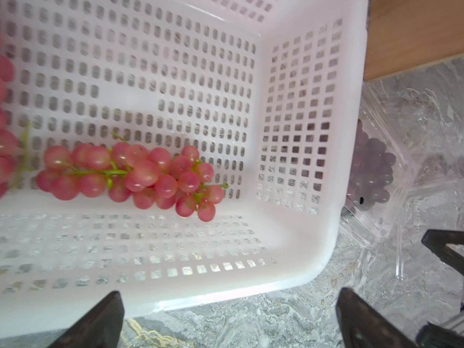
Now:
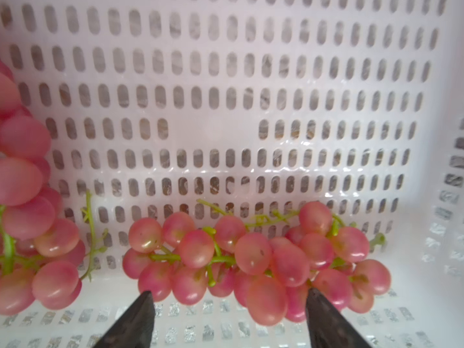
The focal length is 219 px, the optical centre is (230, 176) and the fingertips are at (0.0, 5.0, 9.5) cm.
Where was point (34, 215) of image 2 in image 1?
out of view
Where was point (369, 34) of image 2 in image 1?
[219, 68]
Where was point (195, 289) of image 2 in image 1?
[96, 186]
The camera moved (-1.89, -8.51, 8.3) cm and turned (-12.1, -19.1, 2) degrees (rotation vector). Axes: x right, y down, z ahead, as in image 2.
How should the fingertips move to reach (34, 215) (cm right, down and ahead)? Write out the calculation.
Match in image 1: out of view, so can't triangulate
Depth by eye ≈ 9.6 cm
Right of the camera = (x - centre x) * depth / focal length = (34 - 230) * 9.6 / 219 = -8.6 cm
Down from the camera = (y - centre y) * depth / focal length = (215 - 176) * 9.6 / 219 = 1.7 cm
Offset = (right, down, depth) - fingertips = (-8.6, 1.7, 9.6) - (0.0, 5.0, 9.5) = (-8.6, -3.3, 0.1) cm
If I closed now, would that point be between the fingertips? no
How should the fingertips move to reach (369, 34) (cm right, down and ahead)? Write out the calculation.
Match in image 1: (219, 68)
Lens distortion: small
Without the rotation = (219, 68) rotated by (12.1, 19.1, -2) degrees = (292, -5)
Disparity in x = 292 - 369 = -77 px
Pixels from centre = 292 - 230 = 62 px
Depth = (focal length * move right - pixels from centre * move ahead) / disparity = (219 * (-1.89) - 62 * 8.3) / (-77) = (-413.91 - 514.6) / (-77) = -928.51 / (-77) = 12.1 cm
Right of the camera ≈ 7.7 cm
Down from the camera ≈ -7.3 cm
Offset = (right, down, depth) - fingertips = (7.7, -7.3, 12.1) - (0.0, 5.0, 9.5) = (7.7, -12.3, 2.6) cm
If I closed now, would that point be between the fingertips? no
